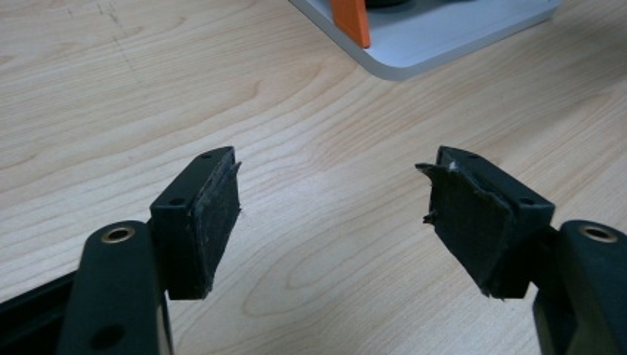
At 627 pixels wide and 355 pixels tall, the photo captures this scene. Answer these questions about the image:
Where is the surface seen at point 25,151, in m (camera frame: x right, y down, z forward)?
(-0.155, -0.014, 0.171)

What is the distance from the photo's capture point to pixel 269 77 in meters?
0.23

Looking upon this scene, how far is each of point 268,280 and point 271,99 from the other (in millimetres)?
120

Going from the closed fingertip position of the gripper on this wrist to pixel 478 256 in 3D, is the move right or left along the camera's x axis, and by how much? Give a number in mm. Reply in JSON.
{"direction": "right", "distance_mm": 38}

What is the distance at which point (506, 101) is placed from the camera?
0.24 meters

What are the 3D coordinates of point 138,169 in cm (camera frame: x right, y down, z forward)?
(-9.5, -0.5, 17.2)

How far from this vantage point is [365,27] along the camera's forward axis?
0.755 ft

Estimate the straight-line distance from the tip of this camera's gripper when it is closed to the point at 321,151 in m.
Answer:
0.09

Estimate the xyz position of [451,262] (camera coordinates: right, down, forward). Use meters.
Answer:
(0.069, 0.043, 0.161)

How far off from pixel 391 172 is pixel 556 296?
4.94 inches

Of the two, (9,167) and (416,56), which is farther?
(416,56)

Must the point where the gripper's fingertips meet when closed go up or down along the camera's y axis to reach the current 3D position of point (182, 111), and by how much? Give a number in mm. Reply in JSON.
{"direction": "up", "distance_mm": 36}

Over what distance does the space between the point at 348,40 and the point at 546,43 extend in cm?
19.6

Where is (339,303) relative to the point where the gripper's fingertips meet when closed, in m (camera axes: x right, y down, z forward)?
(0.007, 0.061, 0.036)

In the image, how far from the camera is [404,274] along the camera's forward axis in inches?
6.07

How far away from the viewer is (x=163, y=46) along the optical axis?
0.23 m

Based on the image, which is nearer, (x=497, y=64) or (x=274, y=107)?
(x=274, y=107)

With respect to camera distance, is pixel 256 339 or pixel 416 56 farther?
pixel 416 56

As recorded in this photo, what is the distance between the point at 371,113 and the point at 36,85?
214 millimetres

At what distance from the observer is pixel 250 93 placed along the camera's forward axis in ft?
0.70

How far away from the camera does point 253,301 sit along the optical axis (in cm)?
14.0

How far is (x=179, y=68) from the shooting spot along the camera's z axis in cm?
22.2

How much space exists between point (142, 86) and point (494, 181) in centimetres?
21.1

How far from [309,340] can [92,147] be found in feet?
0.51

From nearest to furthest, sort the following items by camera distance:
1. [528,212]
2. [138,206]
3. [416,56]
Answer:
[528,212]
[138,206]
[416,56]

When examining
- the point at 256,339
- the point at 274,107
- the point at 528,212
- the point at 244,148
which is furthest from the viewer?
the point at 274,107

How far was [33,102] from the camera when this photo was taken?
7.51 inches
